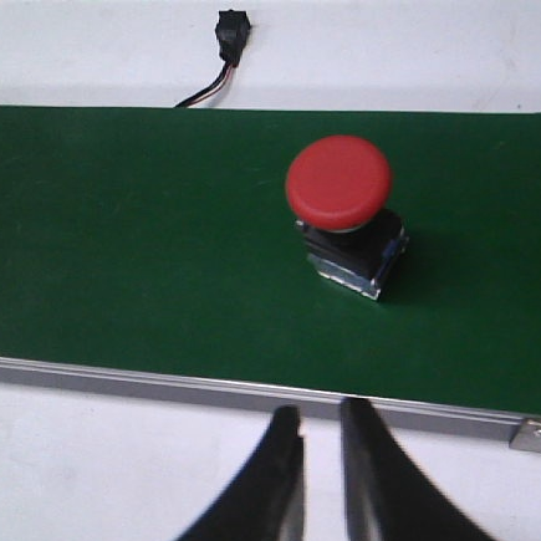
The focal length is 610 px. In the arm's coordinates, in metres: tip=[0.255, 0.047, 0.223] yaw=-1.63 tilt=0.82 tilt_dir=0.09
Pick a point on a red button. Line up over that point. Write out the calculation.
Red button: pixel (338, 180)
Where the gripper would land: (391, 518)
Gap right in the picture ≈ -0.004 m
Gap up in the picture ≈ 0.100 m
Picture right, in the arm's axes = (cos(yaw), sin(yaw)) = (cos(-1.63), sin(-1.63)) = (-0.059, -0.998)
Picture up, in the arm's axes = (-sin(yaw), cos(yaw)) = (0.998, -0.059)
Move = gap right × picture right + gap up × picture up = -0.004 × (-0.059, -0.998) + 0.100 × (0.998, -0.059) = (0.100, -0.002) m
Target = tip + move = (0.255, 0.047) + (0.100, -0.002) = (0.355, 0.045) m
Distance to move = √(0.100² + (-0.002)²) = 0.100 m
Lined up before the move (within 0.02 m)? 0.100 ≥ 0.02, so no
